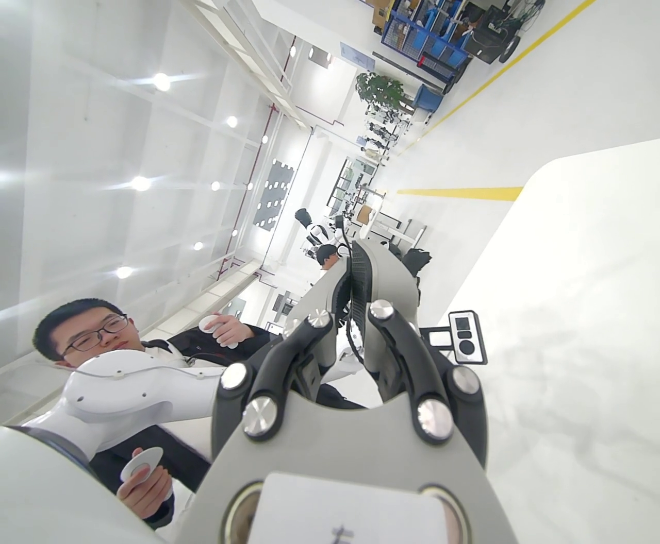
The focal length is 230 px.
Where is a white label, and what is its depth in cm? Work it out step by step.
Pixel: (299, 509)
Opposite edges: (257, 508), (443, 508)
Span in the image = 443 − 257 = 186 px
Real span ≈ 3.5 cm
Depth = focal length × real span / span in the image = 230 × 3.5 / 186 = 4.3 cm
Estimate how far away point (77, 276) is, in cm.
347.7
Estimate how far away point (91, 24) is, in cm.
266.0
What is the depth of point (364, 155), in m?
6.57
